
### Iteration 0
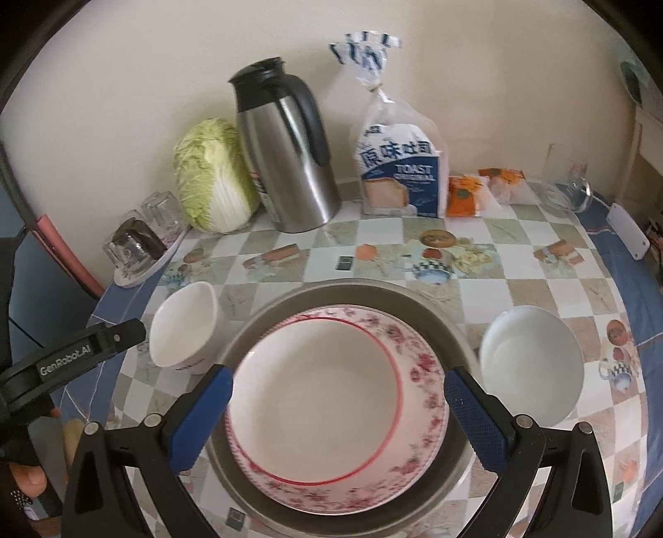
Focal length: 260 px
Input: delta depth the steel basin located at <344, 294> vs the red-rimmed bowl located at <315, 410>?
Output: 5.7 centimetres
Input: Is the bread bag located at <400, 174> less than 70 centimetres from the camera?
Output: yes
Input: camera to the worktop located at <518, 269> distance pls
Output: 27.1 centimetres

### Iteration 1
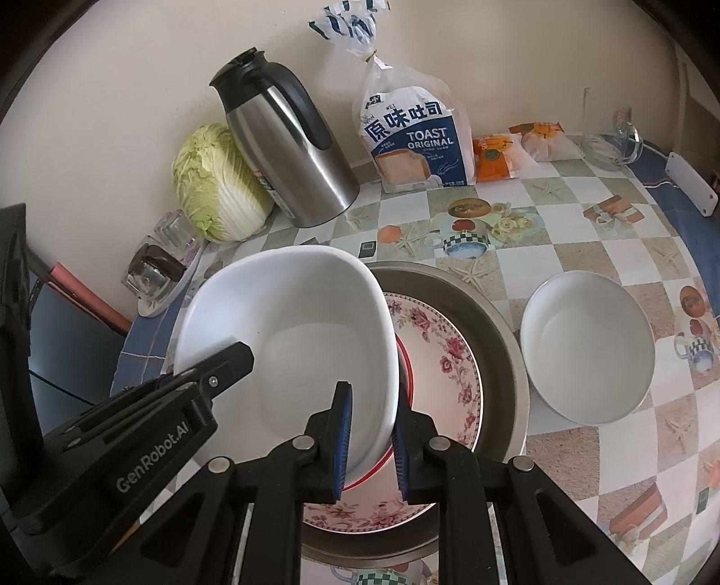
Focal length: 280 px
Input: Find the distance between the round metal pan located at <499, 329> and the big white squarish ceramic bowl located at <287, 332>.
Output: 13.4 centimetres
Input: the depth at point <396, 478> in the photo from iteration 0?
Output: 13.8 centimetres
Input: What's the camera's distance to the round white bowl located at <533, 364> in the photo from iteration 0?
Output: 18.6 centimetres
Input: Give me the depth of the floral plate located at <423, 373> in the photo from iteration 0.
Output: 18.9 centimetres
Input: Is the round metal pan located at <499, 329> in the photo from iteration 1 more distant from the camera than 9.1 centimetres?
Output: yes
